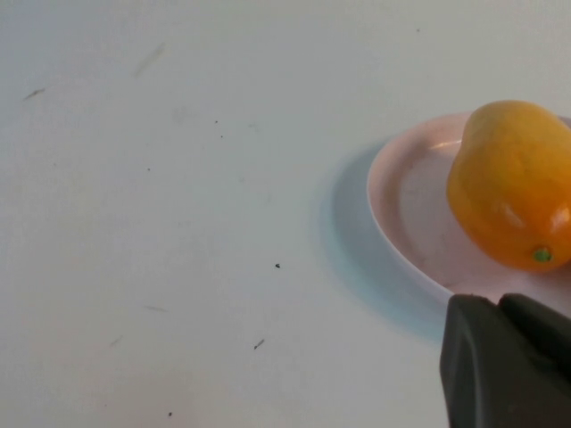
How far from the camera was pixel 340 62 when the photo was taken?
474mm

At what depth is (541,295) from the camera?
0.280 metres

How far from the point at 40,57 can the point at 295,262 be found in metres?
0.330

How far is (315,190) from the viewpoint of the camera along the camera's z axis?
1.134 feet

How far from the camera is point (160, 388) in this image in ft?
0.798

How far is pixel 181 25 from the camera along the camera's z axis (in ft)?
1.740

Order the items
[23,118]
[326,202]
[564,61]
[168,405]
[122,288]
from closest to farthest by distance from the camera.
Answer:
[168,405] < [122,288] < [326,202] < [23,118] < [564,61]

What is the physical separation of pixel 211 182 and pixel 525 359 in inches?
11.16

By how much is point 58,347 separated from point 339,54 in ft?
1.139

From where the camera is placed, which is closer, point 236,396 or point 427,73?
point 236,396

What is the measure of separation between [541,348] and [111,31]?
51.9 centimetres

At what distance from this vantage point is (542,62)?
0.476m

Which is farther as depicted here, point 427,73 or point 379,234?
point 427,73

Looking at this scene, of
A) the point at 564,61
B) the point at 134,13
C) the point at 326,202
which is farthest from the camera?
the point at 134,13

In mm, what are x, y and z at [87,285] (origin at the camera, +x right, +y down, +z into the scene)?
(-102, 32, 287)

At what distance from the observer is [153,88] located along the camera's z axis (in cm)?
44.0

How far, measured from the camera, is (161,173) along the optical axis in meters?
0.358

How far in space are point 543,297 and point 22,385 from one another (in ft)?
0.835

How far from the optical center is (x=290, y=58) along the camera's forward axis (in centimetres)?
48.1

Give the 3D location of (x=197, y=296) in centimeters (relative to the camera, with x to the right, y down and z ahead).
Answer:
(-4.4, 3.7, 28.1)

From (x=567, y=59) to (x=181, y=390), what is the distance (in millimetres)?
440

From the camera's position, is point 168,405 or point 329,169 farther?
point 329,169

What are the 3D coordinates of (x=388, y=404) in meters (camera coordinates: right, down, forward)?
(0.046, 0.078, 0.238)
